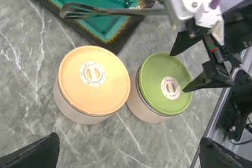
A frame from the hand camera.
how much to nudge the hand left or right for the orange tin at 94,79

Maybe 6.5 cm to the left.

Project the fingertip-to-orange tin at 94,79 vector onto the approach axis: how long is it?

Roughly 20.1 cm.

